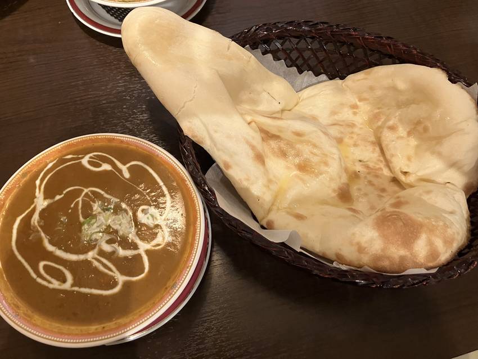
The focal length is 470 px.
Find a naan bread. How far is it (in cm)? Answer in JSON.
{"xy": [321, 145], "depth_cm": 34.0}
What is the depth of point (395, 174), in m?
0.349
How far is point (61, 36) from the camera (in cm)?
45.9
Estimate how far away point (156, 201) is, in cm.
33.7
